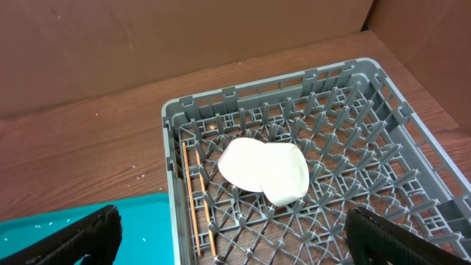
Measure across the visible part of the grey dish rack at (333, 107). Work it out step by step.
Physical span: about 49.2 cm
Opposite edges: (167, 166), (449, 157)
Apparent span = sqrt((449 - 167)^2 + (166 - 157)^2) = 282 px
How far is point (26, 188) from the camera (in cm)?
55.2
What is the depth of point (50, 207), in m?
0.523
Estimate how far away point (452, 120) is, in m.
0.549
